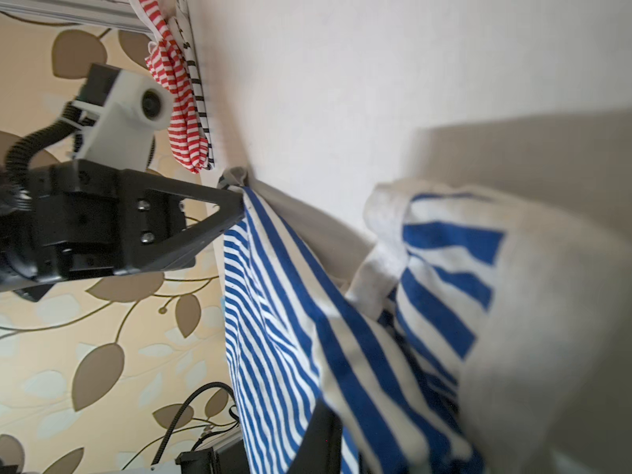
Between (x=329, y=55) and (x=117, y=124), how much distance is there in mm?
205

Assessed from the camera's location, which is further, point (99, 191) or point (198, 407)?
point (198, 407)

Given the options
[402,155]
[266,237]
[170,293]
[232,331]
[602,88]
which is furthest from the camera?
[170,293]

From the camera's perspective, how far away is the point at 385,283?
75mm

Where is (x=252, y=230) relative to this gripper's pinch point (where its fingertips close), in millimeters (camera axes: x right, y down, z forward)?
(-47, -52, 68)

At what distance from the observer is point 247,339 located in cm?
22.4

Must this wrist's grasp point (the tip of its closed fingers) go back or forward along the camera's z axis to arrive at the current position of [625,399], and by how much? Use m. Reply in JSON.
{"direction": "back", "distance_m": 0.060}

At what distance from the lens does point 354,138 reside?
73 millimetres

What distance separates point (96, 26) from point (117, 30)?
3.2 cm

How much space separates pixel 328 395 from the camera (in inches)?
2.66

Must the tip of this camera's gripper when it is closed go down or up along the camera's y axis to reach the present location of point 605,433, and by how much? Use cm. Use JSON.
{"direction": "up", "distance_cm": 1.8}

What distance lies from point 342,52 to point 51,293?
798 mm

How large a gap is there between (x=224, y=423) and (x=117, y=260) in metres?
0.86

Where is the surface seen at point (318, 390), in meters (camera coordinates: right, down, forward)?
(0.001, 0.042, 0.080)

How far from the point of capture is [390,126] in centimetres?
6.1

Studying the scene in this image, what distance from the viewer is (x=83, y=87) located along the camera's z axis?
21.3 centimetres

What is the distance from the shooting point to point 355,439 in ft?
0.19

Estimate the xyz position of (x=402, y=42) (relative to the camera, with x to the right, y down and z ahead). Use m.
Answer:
(0.018, -0.038, 0.053)

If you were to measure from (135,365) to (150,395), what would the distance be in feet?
0.31

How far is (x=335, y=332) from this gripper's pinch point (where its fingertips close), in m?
0.03

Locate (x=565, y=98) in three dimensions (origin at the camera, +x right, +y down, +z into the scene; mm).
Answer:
(35, -18, 33)

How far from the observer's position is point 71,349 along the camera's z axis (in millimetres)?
664

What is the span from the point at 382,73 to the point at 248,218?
134mm

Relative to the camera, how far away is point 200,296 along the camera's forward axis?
0.76m

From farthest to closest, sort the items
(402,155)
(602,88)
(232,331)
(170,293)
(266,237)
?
(170,293), (232,331), (266,237), (402,155), (602,88)

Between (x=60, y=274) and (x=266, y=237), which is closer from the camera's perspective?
(x=266, y=237)
